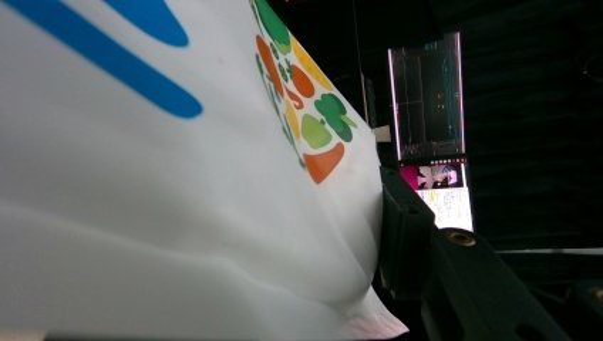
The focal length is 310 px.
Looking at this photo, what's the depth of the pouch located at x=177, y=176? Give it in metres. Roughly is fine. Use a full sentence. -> From the lens, the pouch located at x=177, y=176 is about 0.06 metres away.
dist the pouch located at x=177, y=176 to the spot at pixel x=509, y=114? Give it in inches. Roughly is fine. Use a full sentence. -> Measured in 3D, the distance from the pouch located at x=177, y=176 to the spot at pixel x=509, y=114 is 100 inches.
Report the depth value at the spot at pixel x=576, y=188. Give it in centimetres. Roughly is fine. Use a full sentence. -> Relative to the camera, the spot at pixel x=576, y=188 sits at a depth of 212 centimetres.
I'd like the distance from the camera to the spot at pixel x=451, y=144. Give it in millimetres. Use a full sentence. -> The estimated depth of the spot at pixel x=451, y=144 from the camera is 1990 millimetres.
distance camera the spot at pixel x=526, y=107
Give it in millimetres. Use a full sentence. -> The estimated depth of the spot at pixel x=526, y=107 from the camera is 2066 millimetres.
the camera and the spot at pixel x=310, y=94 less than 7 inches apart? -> yep
